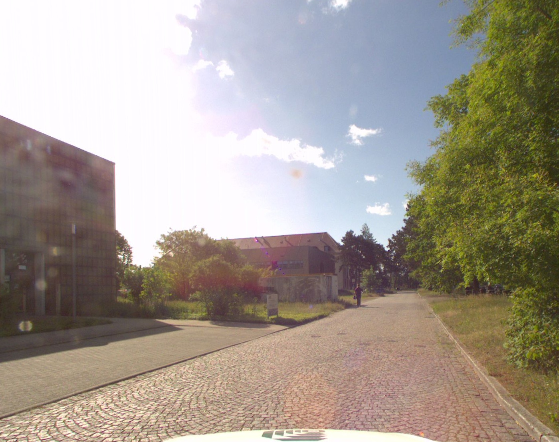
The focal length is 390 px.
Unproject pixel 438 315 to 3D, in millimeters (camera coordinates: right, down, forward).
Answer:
(7672, 4530, 18039)

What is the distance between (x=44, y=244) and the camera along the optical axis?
22.1m

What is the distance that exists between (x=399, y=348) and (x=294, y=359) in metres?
2.88

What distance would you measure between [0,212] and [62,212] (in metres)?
3.72

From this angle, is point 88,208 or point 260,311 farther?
point 88,208

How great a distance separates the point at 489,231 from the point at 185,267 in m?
29.7

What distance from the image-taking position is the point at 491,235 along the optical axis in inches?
265

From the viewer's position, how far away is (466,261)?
7188 millimetres

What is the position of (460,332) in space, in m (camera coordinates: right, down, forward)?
(5.49, 3.33, 11.23)

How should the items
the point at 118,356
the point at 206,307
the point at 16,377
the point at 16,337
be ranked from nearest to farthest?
the point at 16,377 < the point at 118,356 < the point at 16,337 < the point at 206,307

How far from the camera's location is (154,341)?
10738 mm

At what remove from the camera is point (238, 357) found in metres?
8.22

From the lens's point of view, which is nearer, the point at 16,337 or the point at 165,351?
the point at 165,351

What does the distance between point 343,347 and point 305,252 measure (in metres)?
69.1

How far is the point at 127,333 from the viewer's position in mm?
12630

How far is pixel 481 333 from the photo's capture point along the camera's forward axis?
30.3 feet

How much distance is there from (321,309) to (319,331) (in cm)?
997

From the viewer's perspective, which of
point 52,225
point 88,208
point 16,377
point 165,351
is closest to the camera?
point 16,377

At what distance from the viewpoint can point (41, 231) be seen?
22117 mm

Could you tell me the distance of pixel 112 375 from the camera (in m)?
6.56

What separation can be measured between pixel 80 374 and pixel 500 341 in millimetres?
8344

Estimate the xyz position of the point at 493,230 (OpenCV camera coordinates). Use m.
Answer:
(3.19, 0.16, 5.75)
